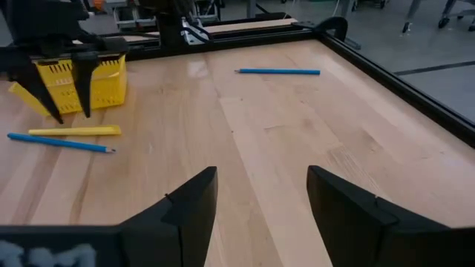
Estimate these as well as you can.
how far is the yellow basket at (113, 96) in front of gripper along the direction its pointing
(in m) 0.288
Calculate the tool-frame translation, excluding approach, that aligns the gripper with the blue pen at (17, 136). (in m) left: 0.329, down: 0.067
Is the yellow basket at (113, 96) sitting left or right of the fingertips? left
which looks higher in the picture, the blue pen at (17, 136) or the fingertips the blue pen at (17, 136)
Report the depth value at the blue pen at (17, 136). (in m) 0.338
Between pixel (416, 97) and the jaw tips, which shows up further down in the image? the jaw tips
